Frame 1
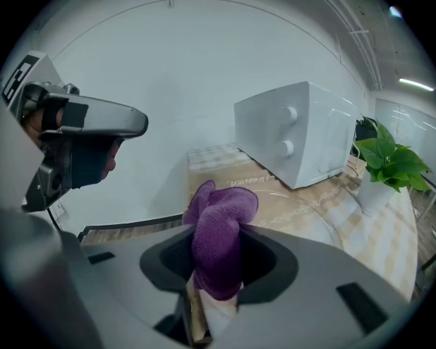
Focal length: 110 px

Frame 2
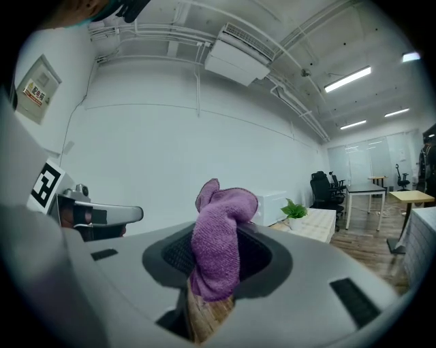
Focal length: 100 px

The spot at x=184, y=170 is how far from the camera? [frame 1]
89.1cm
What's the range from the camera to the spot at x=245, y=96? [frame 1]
72.1cm
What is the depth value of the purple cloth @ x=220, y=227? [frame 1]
8.3cm
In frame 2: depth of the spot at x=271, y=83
168.4cm
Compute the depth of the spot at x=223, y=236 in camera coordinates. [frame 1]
8.1cm
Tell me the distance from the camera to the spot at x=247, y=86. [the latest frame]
183.8cm
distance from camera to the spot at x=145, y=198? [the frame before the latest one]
92.8cm
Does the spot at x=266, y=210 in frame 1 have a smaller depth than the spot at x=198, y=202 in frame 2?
No
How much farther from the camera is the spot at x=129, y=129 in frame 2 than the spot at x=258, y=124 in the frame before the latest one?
58.9cm
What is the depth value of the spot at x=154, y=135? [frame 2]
104.1cm
